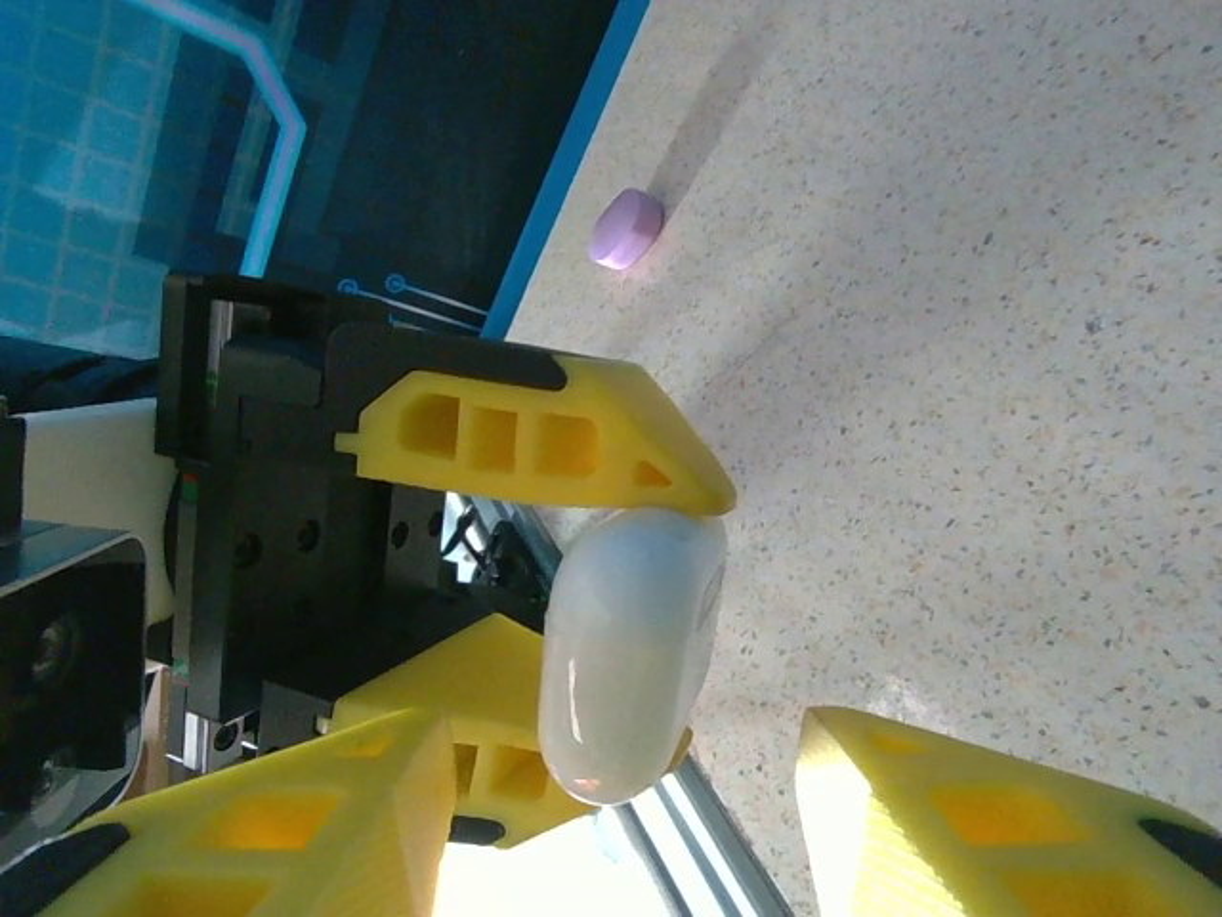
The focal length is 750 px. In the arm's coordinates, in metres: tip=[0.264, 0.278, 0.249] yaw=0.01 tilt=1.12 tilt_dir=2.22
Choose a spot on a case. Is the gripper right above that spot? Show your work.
Case: at (634, 650)
Going straight down, the gripper lands at: (1217, 734)
Gap right in the image: about -0.003 m
Gap up in the image: about 0.012 m
Image right, in the arm's axes = (cos(yaw), sin(yaw)) = (cos(0.01), sin(0.01)) = (1.000, 0.010)
Image up, in the arm's axes = (-sin(yaw), cos(yaw)) = (-0.010, 1.000)
Move = gap right * image right + gap up * image up = -0.003 * (1.000, 0.010) + 0.012 * (-0.010, 1.000) = (-0.003, 0.012) m
Target = tip + move = (0.264, 0.278) + (-0.003, 0.012) = (0.261, 0.290) m
Length of the move = sqrt((-0.003)^2 + 0.012^2) = 0.012 m
Lined up (within 0.02 m)? 0.012 < 0.02, so yes
